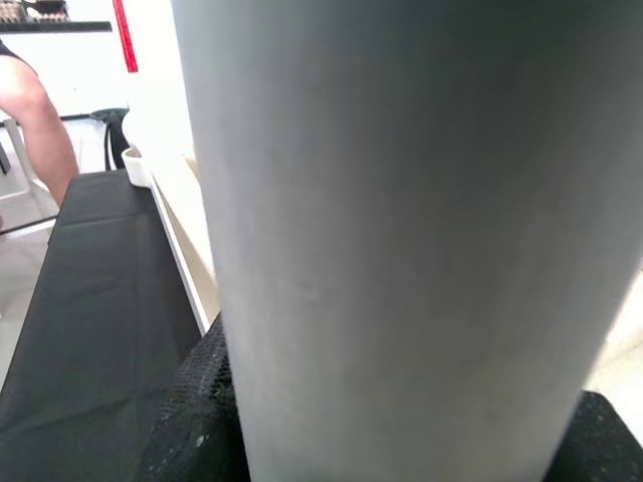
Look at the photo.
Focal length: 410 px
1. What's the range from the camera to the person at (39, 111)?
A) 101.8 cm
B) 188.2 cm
A)
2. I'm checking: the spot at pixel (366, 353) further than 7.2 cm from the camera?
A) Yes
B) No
B)
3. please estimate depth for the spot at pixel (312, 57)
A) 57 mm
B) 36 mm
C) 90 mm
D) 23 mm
B)
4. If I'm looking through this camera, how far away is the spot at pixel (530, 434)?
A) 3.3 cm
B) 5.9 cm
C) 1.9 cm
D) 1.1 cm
B)
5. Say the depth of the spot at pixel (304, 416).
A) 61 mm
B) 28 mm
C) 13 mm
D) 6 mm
A)
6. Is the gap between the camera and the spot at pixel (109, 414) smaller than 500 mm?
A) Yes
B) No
A)
